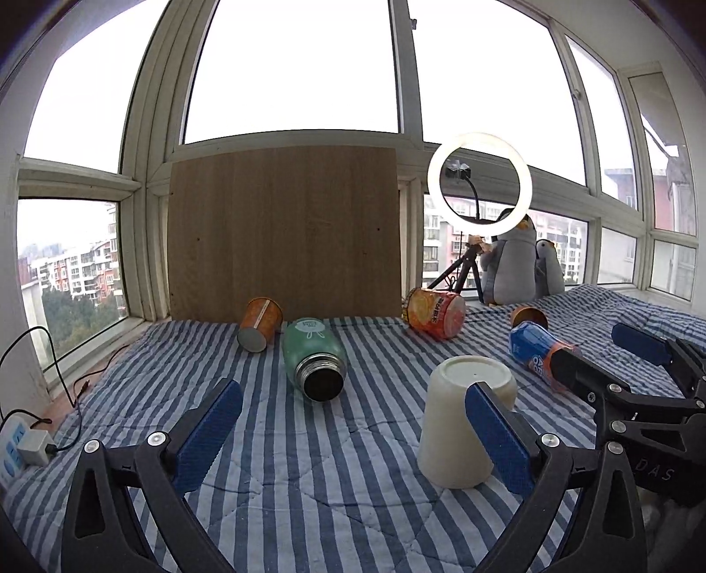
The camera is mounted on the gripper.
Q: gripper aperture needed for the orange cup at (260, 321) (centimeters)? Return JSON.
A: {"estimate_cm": 5.8}
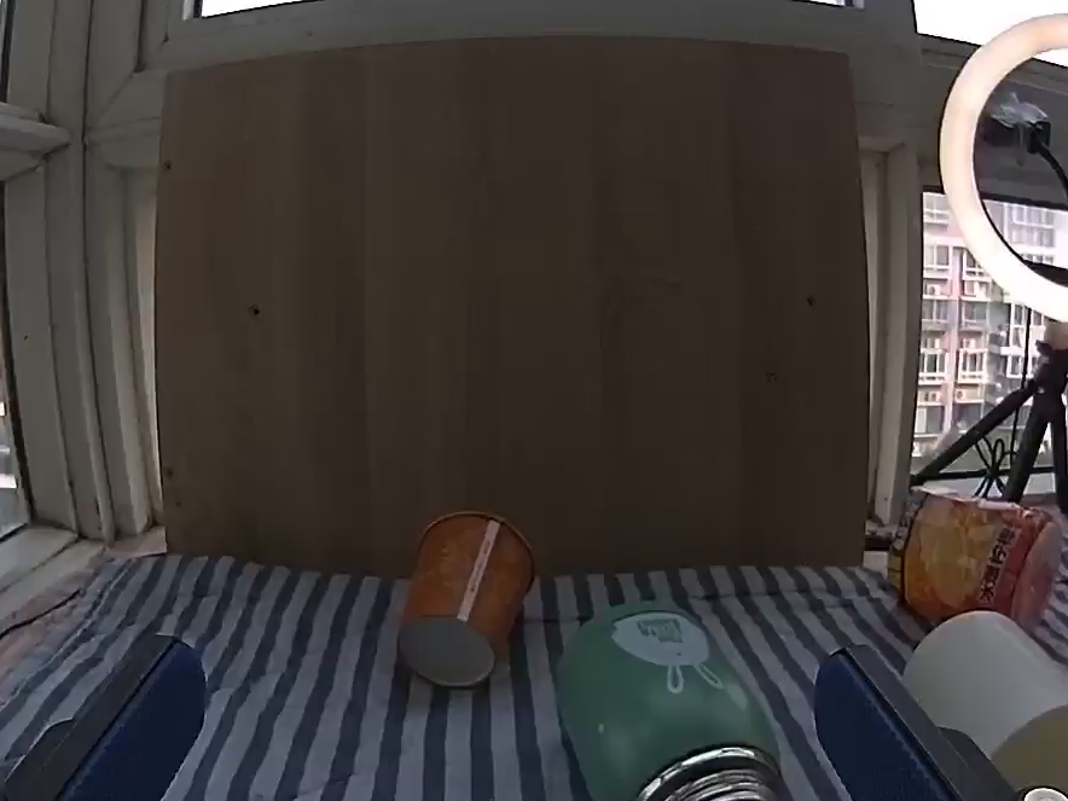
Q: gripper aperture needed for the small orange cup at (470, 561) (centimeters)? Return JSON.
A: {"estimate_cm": 5.9}
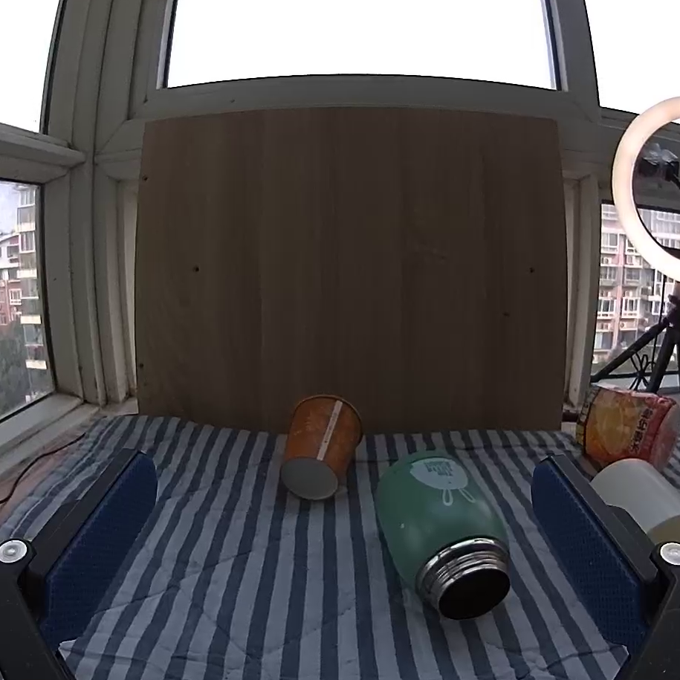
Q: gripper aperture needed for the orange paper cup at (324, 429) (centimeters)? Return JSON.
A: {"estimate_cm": 6.0}
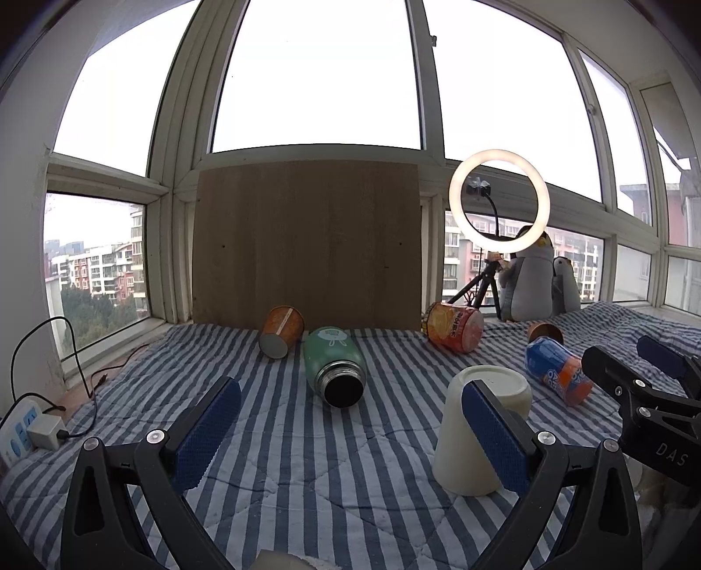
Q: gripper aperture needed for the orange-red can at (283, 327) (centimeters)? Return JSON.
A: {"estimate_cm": 6.2}
